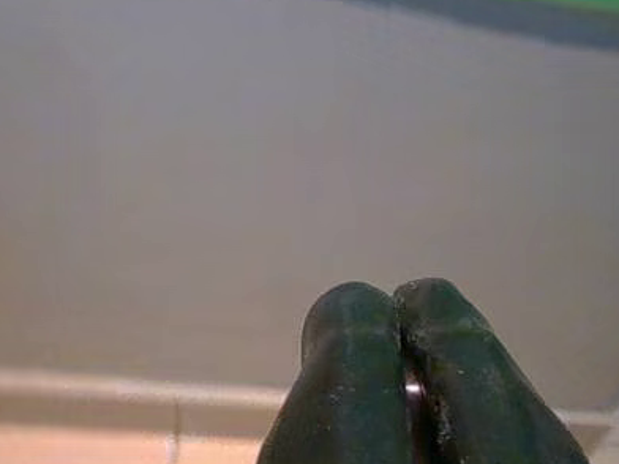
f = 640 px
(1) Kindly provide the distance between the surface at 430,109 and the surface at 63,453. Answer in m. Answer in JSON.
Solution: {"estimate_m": 0.715}
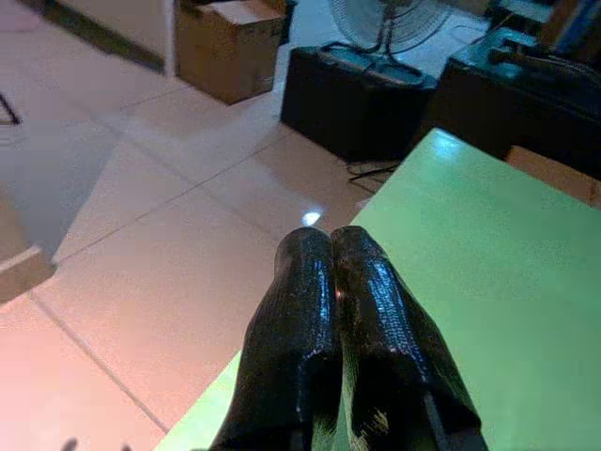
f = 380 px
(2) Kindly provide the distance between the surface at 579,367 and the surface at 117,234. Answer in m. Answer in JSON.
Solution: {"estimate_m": 1.018}
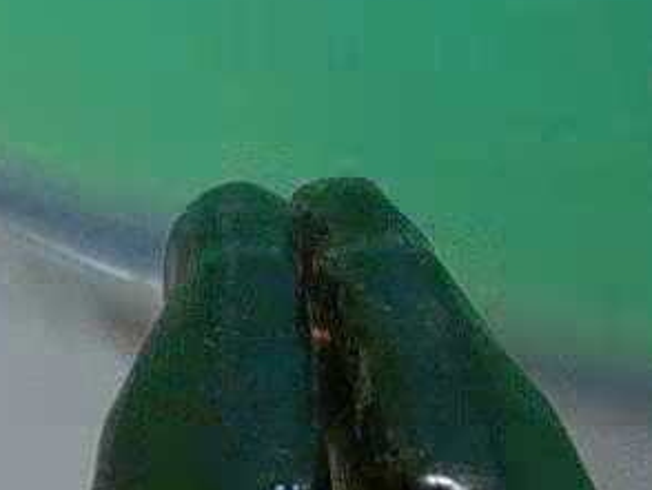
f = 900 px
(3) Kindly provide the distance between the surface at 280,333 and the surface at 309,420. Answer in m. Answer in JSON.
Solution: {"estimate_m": 0.007}
